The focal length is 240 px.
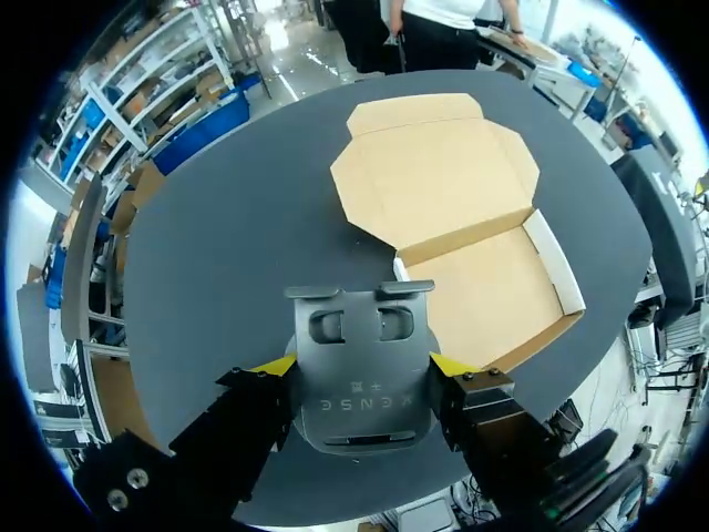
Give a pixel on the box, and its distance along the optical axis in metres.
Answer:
(487, 288), 0.246 metres

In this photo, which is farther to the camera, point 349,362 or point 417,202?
point 417,202

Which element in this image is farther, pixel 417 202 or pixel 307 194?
pixel 307 194

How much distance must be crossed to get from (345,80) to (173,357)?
2357 millimetres

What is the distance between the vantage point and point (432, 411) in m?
0.098

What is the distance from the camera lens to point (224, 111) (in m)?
1.371

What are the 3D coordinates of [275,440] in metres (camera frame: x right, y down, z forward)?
(-0.035, 0.065, 0.069)

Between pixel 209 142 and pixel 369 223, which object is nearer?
pixel 369 223

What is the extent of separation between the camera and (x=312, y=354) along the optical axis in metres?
0.100

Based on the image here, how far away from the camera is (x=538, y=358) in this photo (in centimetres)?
21.3

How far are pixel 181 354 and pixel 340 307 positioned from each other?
0.314 metres

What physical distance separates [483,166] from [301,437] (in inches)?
14.98

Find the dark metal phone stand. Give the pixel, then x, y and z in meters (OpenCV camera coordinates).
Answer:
[360, 388], at (-0.002, 0.052, 0.098)

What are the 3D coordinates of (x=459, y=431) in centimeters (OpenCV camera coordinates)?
(3.3, 5.6, 6.4)

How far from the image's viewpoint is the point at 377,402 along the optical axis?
3.84 inches

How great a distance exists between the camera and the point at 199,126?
1355 mm

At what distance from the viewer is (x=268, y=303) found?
261mm

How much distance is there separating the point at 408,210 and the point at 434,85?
1.347 feet

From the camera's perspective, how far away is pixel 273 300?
262 mm
